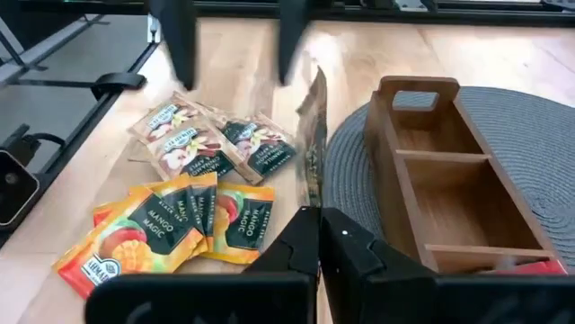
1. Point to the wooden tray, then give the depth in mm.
449,180, 226 mm
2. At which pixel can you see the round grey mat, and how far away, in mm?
530,153, 289 mm
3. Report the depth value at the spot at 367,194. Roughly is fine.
248 mm, roughly.
